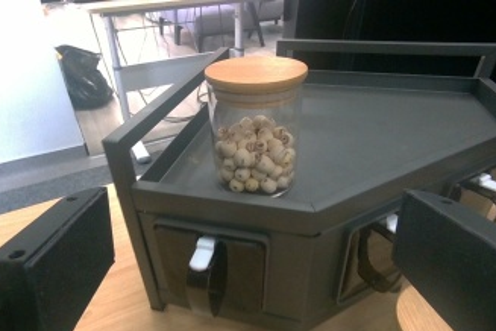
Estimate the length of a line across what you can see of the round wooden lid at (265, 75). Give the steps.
True span ≈ 6.1 cm
Opposite edges: (205, 75), (305, 75)
Apparent span = 305 - 205 = 100 px
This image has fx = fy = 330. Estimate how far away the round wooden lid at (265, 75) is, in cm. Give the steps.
Depth = focal length · true span / apparent span = 330 · 6.1 / 100 = 20.1 cm
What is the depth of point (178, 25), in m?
2.762
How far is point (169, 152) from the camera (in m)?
0.277
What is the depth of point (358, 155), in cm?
28.6
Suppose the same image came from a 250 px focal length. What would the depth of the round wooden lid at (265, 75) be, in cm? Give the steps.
Depth = focal length · true span / apparent span = 250 · 6.1 / 100 = 15.2 cm
